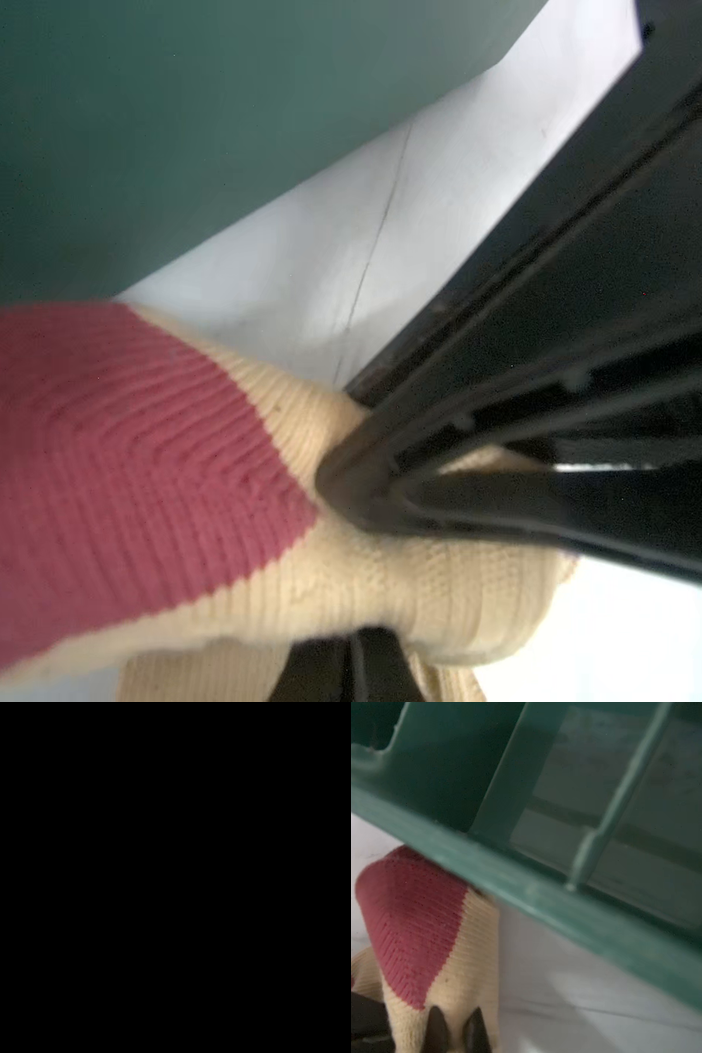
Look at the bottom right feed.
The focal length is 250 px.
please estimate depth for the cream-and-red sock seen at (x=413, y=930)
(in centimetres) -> 7.6 cm.
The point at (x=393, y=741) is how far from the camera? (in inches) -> The depth is 2.5 in.
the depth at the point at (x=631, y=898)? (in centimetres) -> About 11.4 cm.
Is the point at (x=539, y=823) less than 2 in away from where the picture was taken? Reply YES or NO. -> NO
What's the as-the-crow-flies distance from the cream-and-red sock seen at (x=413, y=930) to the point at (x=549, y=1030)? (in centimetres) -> Somewhere around 7.6 cm.
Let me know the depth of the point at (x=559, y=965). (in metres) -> 0.117 m.
